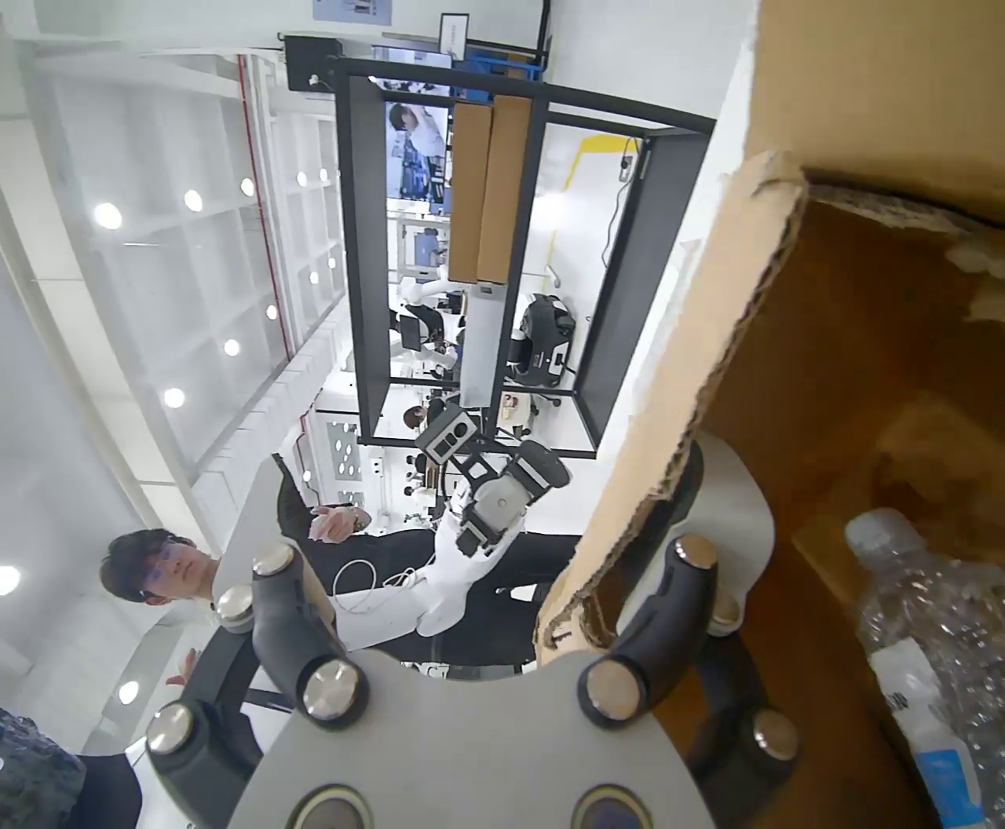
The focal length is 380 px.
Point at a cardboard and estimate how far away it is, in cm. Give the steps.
Position in the image: (473, 119)
Edge pixels: (467, 282), (473, 104)
Size in the image = √((473 − 467)² + (282 − 104)²) = 178 px
Physical size ≈ 30.1 cm
Distance from the camera = focal length × physical size ÷ size in the image = 380 × 30.1 ÷ 178 = 64.3 cm
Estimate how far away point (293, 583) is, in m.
0.079
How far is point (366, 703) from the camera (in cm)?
6.3
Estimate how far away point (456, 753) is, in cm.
6.1
